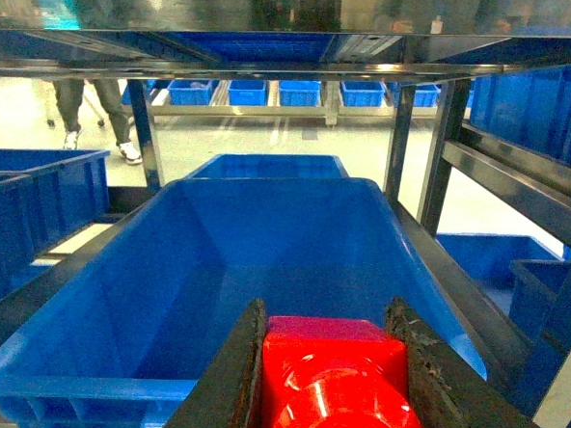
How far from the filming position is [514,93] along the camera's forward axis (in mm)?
836

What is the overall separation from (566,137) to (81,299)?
27.61 inches

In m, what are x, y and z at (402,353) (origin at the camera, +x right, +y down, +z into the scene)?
(0.024, 0.029, 0.078)

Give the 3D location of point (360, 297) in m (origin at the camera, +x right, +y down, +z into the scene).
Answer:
(0.116, 0.131, 0.598)

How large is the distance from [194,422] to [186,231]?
59.7cm

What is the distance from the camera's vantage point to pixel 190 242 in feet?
2.125

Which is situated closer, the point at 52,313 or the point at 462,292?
the point at 52,313

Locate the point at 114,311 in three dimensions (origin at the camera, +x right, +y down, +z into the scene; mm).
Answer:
(-176, 101, 396)

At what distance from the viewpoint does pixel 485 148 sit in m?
0.838

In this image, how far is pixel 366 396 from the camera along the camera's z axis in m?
0.067

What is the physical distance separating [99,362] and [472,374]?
0.377 metres

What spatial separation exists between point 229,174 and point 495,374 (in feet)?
2.551

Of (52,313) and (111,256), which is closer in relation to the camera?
(52,313)

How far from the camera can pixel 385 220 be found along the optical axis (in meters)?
0.494

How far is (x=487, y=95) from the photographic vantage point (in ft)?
3.139

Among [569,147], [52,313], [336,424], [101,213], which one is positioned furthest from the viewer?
[101,213]

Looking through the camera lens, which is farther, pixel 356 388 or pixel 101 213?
pixel 101 213

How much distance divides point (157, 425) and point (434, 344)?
219mm

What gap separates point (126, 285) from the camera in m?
0.427

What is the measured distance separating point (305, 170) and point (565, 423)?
31.79 inches

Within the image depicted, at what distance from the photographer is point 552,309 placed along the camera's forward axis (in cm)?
35.0

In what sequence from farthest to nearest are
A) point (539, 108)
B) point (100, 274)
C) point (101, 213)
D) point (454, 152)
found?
point (101, 213) > point (454, 152) > point (539, 108) > point (100, 274)

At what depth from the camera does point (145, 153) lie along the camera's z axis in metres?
1.039
